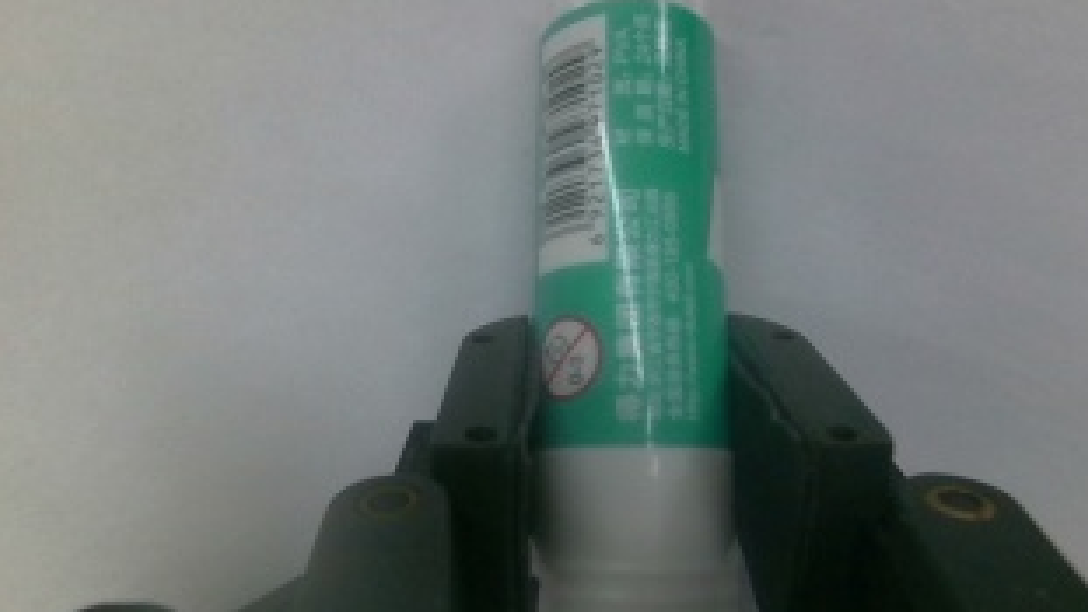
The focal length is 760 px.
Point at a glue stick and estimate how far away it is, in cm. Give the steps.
Position in the image: (634, 533)
Edge pixels: (536, 301), (722, 303)
Size in the image = √((722 - 536)² + (303 - 301)²) = 186 px
Actual size ≈ 1.9 cm
Distance = focal length × actual size / size in the image = 760 × 1.9 / 186 = 7.8 cm
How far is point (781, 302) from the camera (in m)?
0.113
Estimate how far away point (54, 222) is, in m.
0.119
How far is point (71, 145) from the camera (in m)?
0.121
